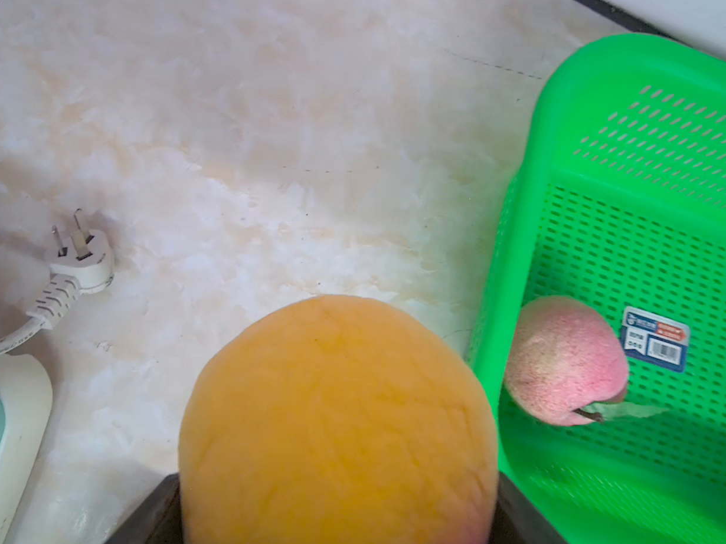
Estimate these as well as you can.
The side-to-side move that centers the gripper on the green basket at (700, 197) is 27.7 centimeters to the right.
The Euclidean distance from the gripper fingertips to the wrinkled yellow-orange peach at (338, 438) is 3.2 centimeters.
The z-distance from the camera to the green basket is 29.4 centimeters.
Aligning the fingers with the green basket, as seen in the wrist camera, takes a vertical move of 0.3 centimeters up.
